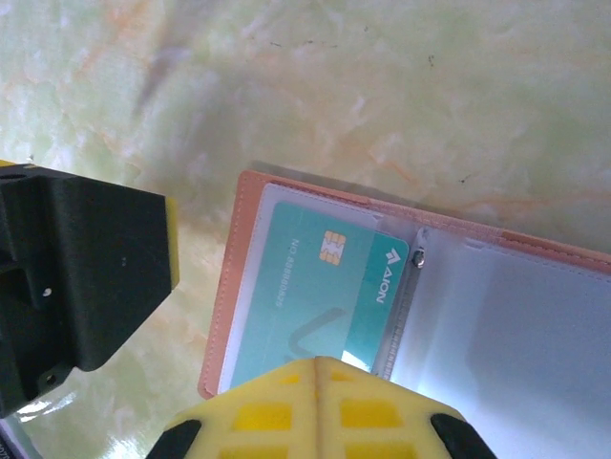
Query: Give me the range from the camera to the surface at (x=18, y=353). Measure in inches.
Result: 3.8 inches.
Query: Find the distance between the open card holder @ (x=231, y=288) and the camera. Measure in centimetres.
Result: 16.8 centimetres.
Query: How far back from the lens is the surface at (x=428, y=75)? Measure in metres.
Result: 0.127 metres.
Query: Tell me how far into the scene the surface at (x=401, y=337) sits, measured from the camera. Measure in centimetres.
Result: 12.6 centimetres.
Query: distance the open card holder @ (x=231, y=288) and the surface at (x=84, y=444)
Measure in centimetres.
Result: 15.7 centimetres.
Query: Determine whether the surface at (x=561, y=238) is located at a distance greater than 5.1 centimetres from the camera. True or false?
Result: True.
